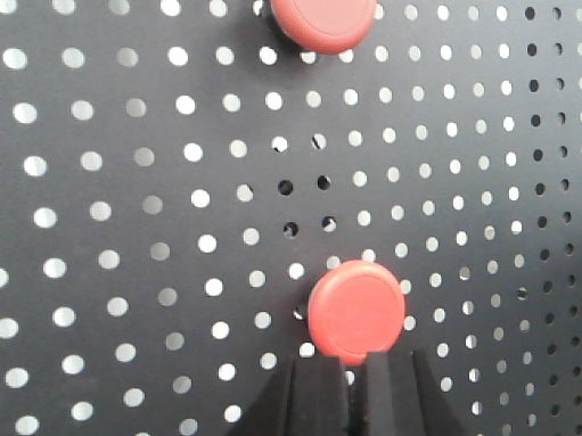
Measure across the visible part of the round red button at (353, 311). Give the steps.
Physical size ≈ 3.8 cm
Opposite edges: (310, 333), (400, 289)
Size in the image = sqrt((400 - 310)^2 + (333 - 289)^2) = 100 px
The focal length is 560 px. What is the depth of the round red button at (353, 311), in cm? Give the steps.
Distance from the camera = focal length * physical size / size in the image = 560 * 3.8 / 100 = 21.3 cm
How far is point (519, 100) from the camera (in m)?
0.258
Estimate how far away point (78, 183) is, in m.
0.182
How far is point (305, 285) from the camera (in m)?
0.220
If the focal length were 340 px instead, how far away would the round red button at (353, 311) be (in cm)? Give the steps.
Distance from the camera = focal length * physical size / size in the image = 340 * 3.8 / 100 = 12.9 cm
